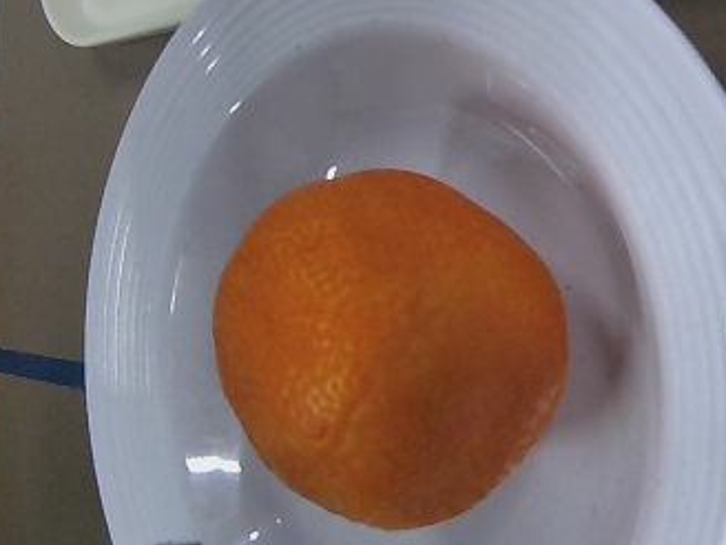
- I want to know how far the surface at (49, 38) is from the camera.
- 40.2 cm.
- I want to know how far the surface at (38, 158) is from the camera.
- 40.9 cm.
- I want to know how far the surface at (505, 140) is from the camera.
- 23.3 cm.
- I want to know how far the surface at (530, 435) is from the camera.
- 21.6 cm.
- I want to know how far the surface at (532, 441) is from the camera.
- 21.7 cm.
- I want to know how far the surface at (260, 127) is from the camera.
- 27.5 cm.
- Does the gap between the lens and the surface at (554, 266) exceed 17 cm? Reply YES or NO.
- YES.
- How far is the surface at (505, 140) from the surface at (49, 38)?
- 23.6 cm.
